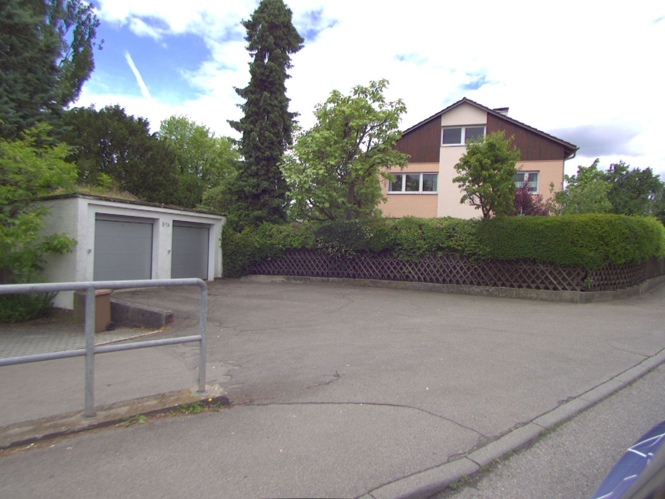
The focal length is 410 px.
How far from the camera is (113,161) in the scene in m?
21.9

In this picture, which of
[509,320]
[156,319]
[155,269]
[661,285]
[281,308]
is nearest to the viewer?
[509,320]

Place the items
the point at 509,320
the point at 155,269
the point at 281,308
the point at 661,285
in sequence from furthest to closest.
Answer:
the point at 661,285 > the point at 155,269 > the point at 281,308 > the point at 509,320

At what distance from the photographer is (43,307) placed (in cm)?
1017

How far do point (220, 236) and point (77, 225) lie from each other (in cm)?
616

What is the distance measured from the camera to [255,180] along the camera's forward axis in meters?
15.6

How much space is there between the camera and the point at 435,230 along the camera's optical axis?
41.9ft

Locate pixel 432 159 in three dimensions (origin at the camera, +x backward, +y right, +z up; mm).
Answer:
(-23951, 5729, 4968)

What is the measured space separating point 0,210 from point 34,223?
0.78m

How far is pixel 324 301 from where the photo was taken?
1078cm

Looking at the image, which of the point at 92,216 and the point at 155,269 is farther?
the point at 155,269

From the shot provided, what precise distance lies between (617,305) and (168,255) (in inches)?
500

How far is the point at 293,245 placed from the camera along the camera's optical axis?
49.6 ft

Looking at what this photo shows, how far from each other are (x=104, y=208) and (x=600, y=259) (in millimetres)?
13211

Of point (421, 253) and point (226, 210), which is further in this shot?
point (226, 210)

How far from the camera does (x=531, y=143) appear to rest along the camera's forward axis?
22.5 m

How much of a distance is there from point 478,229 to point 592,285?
3.08 meters

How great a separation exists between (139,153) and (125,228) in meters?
13.8

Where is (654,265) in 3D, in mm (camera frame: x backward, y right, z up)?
(-14091, 10507, -492)

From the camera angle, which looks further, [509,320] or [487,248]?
[487,248]

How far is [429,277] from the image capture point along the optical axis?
13.1 metres

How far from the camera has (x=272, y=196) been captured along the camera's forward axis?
53.0ft

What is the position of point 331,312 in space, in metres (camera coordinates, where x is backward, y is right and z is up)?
(-9.64, -0.04, -1.40)
